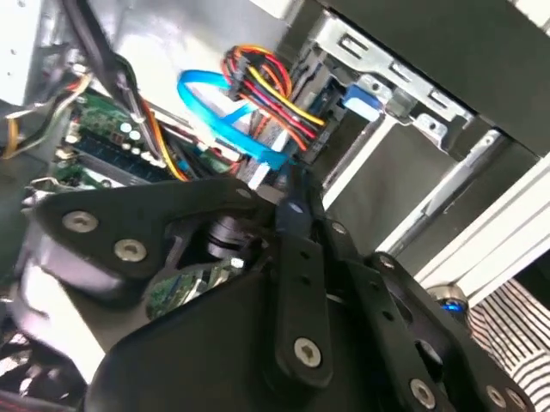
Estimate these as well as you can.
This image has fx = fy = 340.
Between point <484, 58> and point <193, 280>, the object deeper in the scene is point <193, 280>.
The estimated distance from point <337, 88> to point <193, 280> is 23.4cm.
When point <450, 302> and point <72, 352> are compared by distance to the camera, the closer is point <72, 352>.
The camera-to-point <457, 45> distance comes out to 13.0cm.
